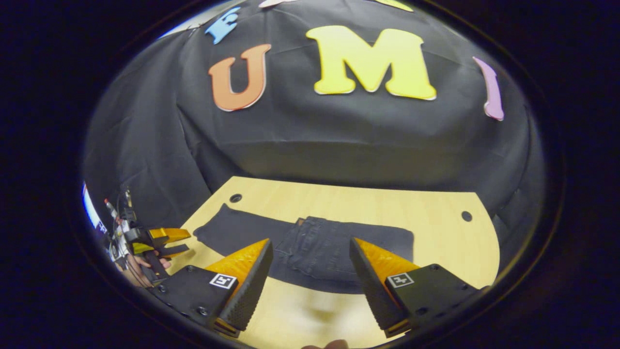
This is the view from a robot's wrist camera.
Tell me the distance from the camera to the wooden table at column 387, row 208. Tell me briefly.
Around 16.9 in.

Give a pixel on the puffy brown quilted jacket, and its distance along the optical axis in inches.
The camera can't see the puffy brown quilted jacket from here.

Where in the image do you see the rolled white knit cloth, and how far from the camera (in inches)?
I can't see the rolled white knit cloth here.

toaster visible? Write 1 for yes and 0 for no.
0

